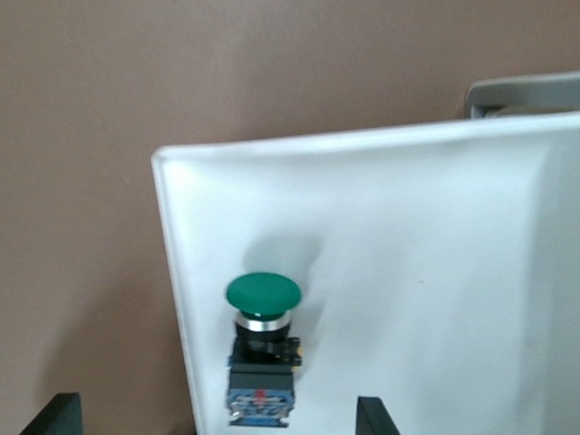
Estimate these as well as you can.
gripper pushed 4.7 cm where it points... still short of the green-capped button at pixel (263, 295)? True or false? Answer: true
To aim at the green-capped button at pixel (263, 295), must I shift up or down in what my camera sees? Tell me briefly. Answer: Direction: up.
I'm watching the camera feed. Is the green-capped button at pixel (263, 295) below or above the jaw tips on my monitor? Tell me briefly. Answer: The green-capped button at pixel (263, 295) appears above the jaw tips in the image.
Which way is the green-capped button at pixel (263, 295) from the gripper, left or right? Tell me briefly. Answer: The answer is right.
